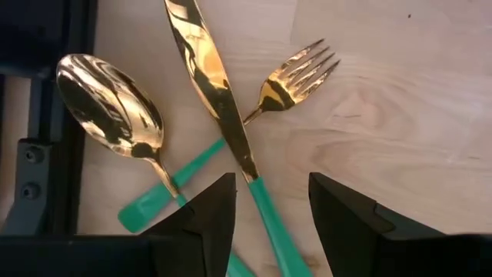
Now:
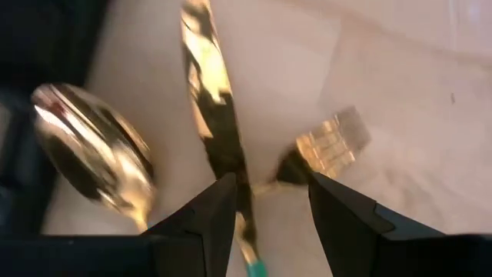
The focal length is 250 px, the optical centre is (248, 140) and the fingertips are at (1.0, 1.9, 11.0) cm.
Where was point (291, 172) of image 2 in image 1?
[272, 100]
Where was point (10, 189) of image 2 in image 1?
[47, 146]
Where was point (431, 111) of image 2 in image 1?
[391, 30]
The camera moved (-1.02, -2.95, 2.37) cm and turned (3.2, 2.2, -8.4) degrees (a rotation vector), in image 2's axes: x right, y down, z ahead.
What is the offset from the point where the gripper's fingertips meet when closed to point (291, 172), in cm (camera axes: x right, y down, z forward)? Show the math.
Same point in image 1: (272, 100)
Lens distortion: small
Without the rotation = (272, 100) rotated by (-3.2, -2.2, 8.4) degrees = (267, 117)
Disparity in y = 117 - 172 = -55 px
Pixels from centre = 117 - 140 = -23 px
Depth = (focal length × move down - pixels from centre × move ahead) / disparity = (250 × (-2.95) - (-23) × 2.37) / (-55) = (-737.5 - (-54.51)) / (-55) = -682.99 / (-55) = 12.4 cm
Right of the camera = (x - centre x) × depth / focal length = (291 - 248) × 12.4 / 250 = 2.1 cm
Down from the camera = (y - centre y) × depth / focal length = (172 - 140) × 12.4 / 250 = 1.6 cm
From the fingertips = (right, down, depth) - fingertips = (2.1, 1.6, 12.4) - (1.0, 1.9, 11.0) = (1.1, -0.3, 1.4) cm
Between the fingers? maybe
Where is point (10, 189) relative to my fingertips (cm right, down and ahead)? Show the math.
Same point in image 1: (47, 146)
Lens distortion: small
Without the rotation = (47, 146) rotated by (-3.2, -2.2, 8.4) degrees = (31, 129)
Disparity in y = 129 - 189 = -60 px
Pixels from centre = 129 - 140 = -11 px
Depth = (focal length × move down - pixels from centre × move ahead) / disparity = (250 × (-2.95) - (-11) × 2.37) / (-60) = (-737.5 - (-26.07)) / (-60) = -711.43 / (-60) = 11.9 cm
Right of the camera ≈ -11.5 cm
Down from the camera ≈ 2.4 cm
From the fingertips = (right, down, depth) - fingertips = (-11.5, 2.4, 11.9) - (1.0, 1.9, 11.0) = (-12.5, 0.5, 0.9) cm
Between the fingers? no
